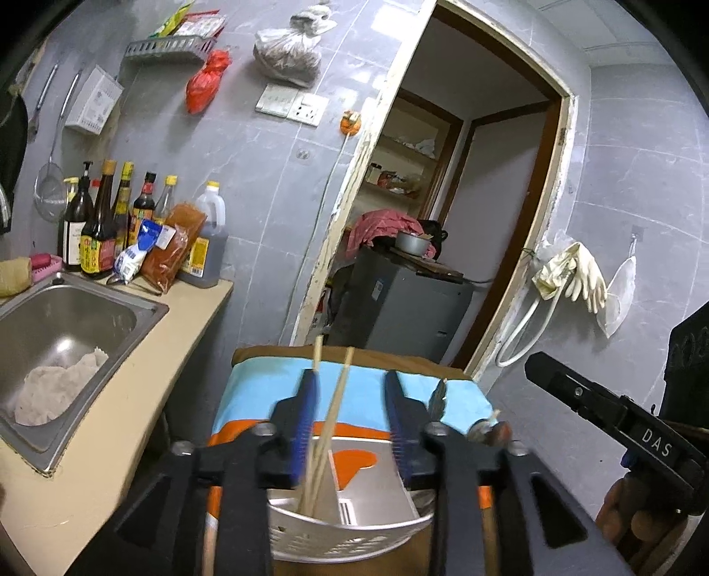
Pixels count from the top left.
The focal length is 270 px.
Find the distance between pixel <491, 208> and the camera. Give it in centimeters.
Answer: About 133.5 cm.
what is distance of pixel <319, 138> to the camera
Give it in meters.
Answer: Looks like 0.591 m.
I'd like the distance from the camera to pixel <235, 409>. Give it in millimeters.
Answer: Close to 321 mm.
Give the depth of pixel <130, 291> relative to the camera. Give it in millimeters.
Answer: Close to 451 mm.
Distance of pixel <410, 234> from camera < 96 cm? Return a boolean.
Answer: False
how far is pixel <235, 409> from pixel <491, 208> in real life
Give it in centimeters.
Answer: ~156.0 cm
